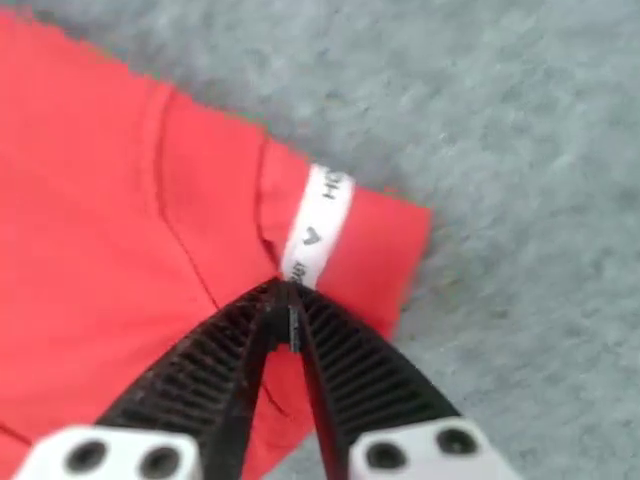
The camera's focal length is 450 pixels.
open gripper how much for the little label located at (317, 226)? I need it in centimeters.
1.2cm.
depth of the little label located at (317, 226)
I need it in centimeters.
11.6cm.
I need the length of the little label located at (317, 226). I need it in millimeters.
31mm.
